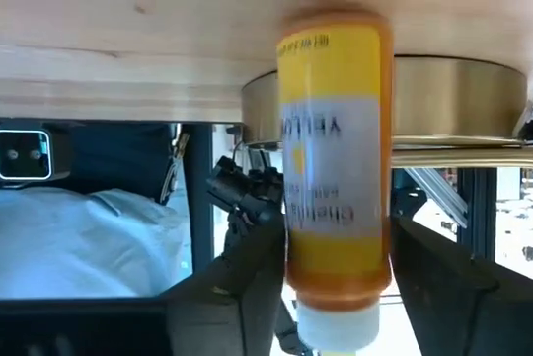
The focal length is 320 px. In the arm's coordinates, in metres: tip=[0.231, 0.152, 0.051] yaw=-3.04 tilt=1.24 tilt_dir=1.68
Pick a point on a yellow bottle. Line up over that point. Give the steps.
Yellow bottle: at (333, 148)
Going straight down, the gripper lands at: (345, 42)
Gap right in the picture ≈ -0.006 m
Gap up in the picture ≈ 0.023 m, after correcting for the viewing angle (in raw pixels, the point is below the landing spot)
Picture right, in the arm's axes = (cos(yaw), sin(yaw)) = (cos(-3.04), sin(-3.04)) = (-0.995, -0.101)
Picture up, in the arm's axes = (-sin(yaw), cos(yaw)) = (0.101, -0.995)
Move = gap right × picture right + gap up × picture up = -0.006 × (-0.995, -0.101) + 0.023 × (0.101, -0.995) = (0.008, -0.022) m
New position = tip + move = (0.231, 0.152) + (0.008, -0.022) = (0.239, 0.130) m
Distance to move = √(0.008² + (-0.022)²) = 0.023 m
Lined up to begin with (within 0.02 m)? 0.023 ≥ 0.02, so no
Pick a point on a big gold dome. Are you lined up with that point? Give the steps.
Big gold dome: at (443, 99)
Going straight down, the gripper lands at: (345, 42)
Gap right in the picture ≈ 0.039 m
Gap up in the picture ≈ -0.014 m
Picture right, in the arm's axes = (cos(yaw), sin(yaw)) = (cos(-3.04), sin(-3.04)) = (-0.995, -0.101)
Picture up, in the arm's axes = (-sin(yaw), cos(yaw)) = (0.101, -0.995)
Move = gap right × picture right + gap up × picture up = 0.039 × (-0.995, -0.101) + (-0.014) × (0.101, -0.995) = (-0.040, 0.010) m
New position = tip + move = (0.231, 0.152) + (-0.040, 0.010) = (0.191, 0.162) m
Distance to move = √((-0.040)² + 0.010²) = 0.041 m
Lined up (within 0.02 m)? 0.041 ≥ 0.02, so no
